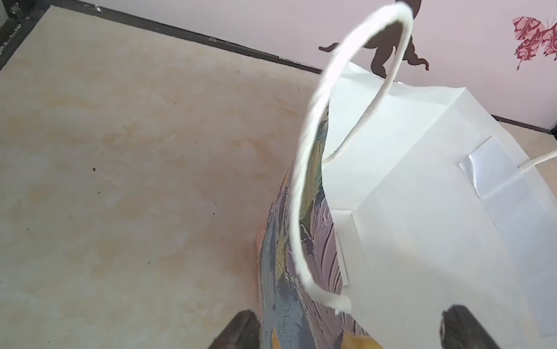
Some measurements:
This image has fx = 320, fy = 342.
* **point (234,56)/the paper bag near (422,220) farther from lens:** Point (234,56)
* **depth of point (447,179):** 10 inches
* **closer to viewer point (551,105) vs point (425,172):** Point (425,172)
* **depth reading for point (209,161):** 18 inches
* **point (378,190) / point (447,179) distance:** 3 inches
* **point (26,38) depth (from camera):** 19 inches
* **direct distance the paper bag near (422,220)–point (551,105):** 31 inches
* **point (378,190) z distance from camera:** 13 inches
